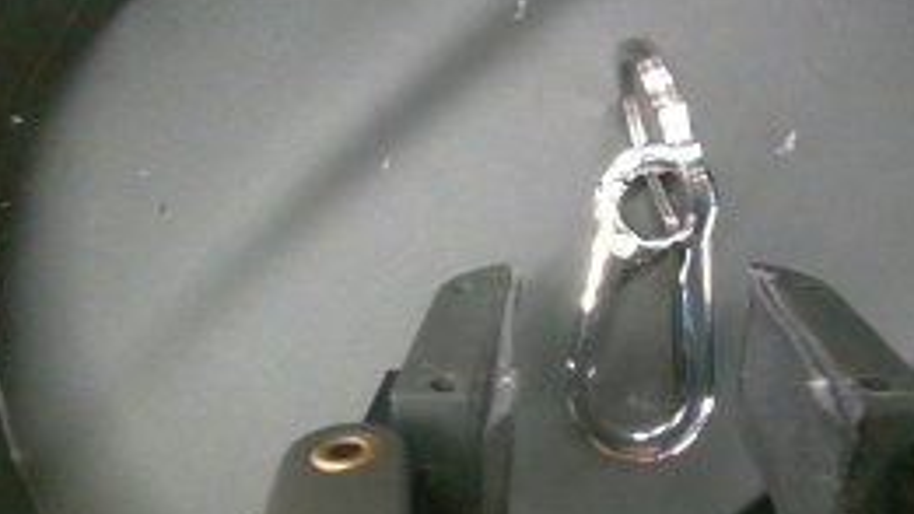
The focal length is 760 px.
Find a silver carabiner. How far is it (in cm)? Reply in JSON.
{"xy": [667, 159], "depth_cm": 12.2}
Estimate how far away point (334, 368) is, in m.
0.123
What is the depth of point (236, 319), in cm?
12.3
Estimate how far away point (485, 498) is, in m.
0.074
